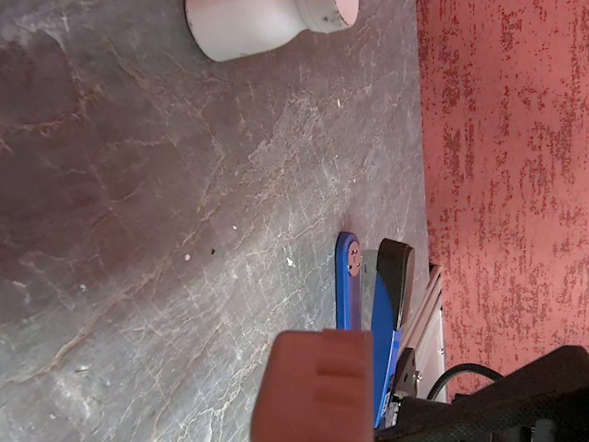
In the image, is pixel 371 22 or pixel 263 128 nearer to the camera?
pixel 263 128

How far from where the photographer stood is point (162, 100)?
0.194 meters

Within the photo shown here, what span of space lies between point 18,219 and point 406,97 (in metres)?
0.463

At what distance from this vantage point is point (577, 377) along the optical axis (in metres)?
0.130

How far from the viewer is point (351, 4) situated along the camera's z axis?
19.1 cm

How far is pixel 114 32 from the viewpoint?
0.174 m

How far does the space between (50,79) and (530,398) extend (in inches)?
7.36

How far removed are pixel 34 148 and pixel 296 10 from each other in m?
0.112

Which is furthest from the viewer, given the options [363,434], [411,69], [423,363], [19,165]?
[423,363]

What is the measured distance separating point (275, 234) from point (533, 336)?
1.914ft

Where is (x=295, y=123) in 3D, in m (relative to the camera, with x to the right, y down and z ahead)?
(0.001, -0.060, 0.294)

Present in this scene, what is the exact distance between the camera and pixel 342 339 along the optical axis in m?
0.093

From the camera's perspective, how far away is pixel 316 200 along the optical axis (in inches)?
12.64

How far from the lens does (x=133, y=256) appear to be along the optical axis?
0.581 feet

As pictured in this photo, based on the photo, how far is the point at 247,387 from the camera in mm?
243

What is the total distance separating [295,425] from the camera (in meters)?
0.073

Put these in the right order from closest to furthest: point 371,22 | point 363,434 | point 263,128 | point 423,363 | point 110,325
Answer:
point 363,434, point 110,325, point 263,128, point 371,22, point 423,363

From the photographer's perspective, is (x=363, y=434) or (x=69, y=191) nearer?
(x=363, y=434)

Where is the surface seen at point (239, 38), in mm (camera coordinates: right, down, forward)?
(-25, -76, 203)

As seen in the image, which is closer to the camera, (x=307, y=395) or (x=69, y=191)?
(x=307, y=395)

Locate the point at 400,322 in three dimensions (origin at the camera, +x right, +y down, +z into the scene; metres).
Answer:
(0.083, 0.076, 0.328)

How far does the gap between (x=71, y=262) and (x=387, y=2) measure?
16.52 inches

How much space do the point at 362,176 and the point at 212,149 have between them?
209 millimetres
